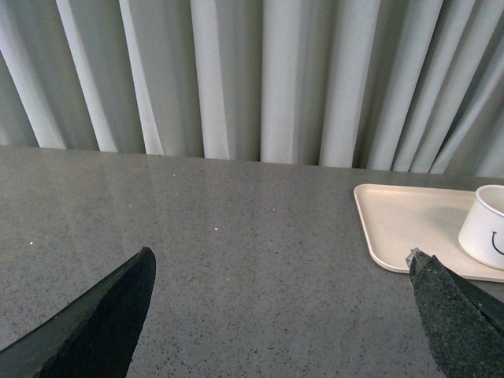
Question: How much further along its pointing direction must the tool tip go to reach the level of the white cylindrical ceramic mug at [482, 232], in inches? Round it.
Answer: ~10 inches.

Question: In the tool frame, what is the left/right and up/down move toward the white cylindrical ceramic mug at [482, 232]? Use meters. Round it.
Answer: 0.30 meters to the right; 0.18 meters down.

